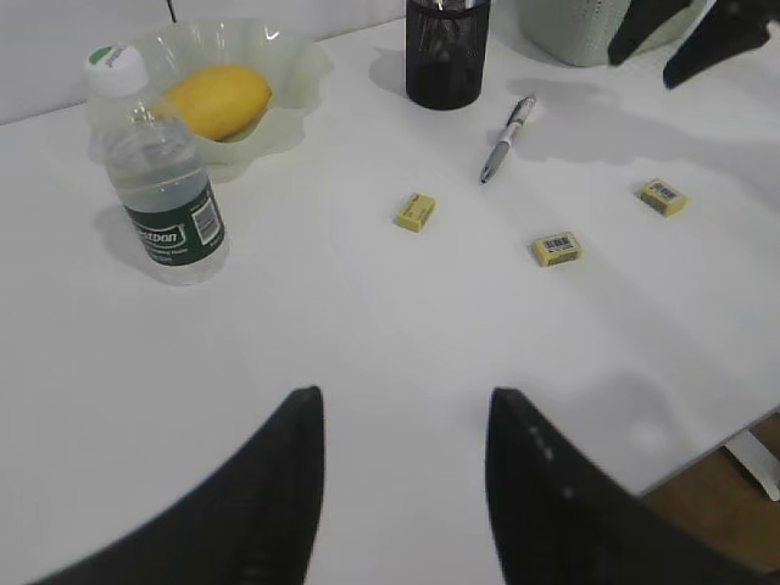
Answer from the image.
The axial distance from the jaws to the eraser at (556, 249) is 32.7 cm.
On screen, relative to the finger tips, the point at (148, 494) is lower.
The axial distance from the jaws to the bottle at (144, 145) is 27.2 cm.
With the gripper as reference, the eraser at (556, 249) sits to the right.
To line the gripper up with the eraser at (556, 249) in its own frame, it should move 12.0 cm to the right and 7.4 cm down.
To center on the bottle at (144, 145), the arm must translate left.
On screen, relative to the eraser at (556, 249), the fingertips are lower.
